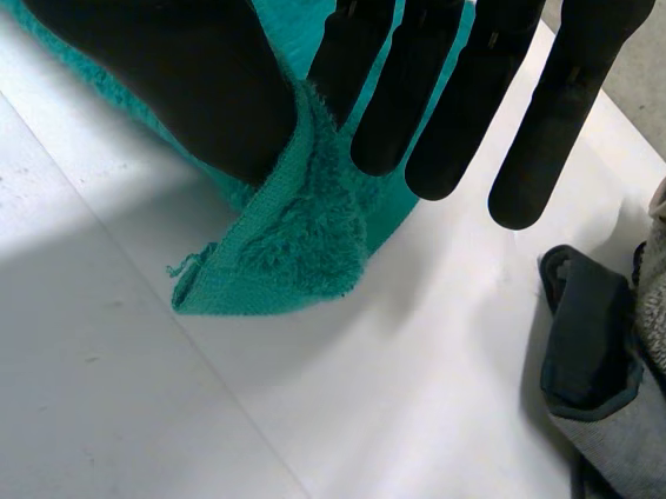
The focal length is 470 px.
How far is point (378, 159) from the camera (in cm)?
13.7
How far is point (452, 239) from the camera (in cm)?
22.4
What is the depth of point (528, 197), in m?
0.12
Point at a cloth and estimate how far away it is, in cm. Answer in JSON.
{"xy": [626, 431], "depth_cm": 16.4}
